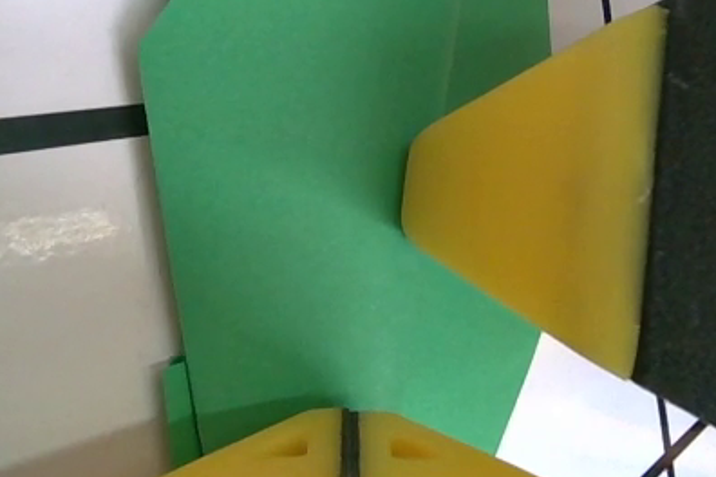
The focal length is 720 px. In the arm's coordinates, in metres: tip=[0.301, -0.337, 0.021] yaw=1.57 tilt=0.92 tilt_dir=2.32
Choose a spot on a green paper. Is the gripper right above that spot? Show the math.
Green paper: at (304, 51)
Spot straight below the gripper: (290, 431)
Error right in the picture ≈ -0.007 m
Error up in the picture ≈ 0.052 m
Picture right, in the arm's axes = (cos(yaw), sin(yaw)) = (cos(1.57), sin(1.57)) = (0.001, 1.000)
Picture up, in the arm's axes = (-sin(yaw), cos(yaw)) = (-1.000, 0.001)
Move = error right * picture right + error up * picture up = -0.007 * (0.001, 1.000) + 0.052 * (-1.000, 0.001) = (-0.052, -0.007) m
New position = tip + move = (0.301, -0.337) + (-0.052, -0.007) = (0.249, -0.344) m
Length of the move = sqrt((-0.052)^2 + (-0.007)^2) = 0.052 m
Lined up (within 0.02 m)? 0.052 >= 0.02, so no
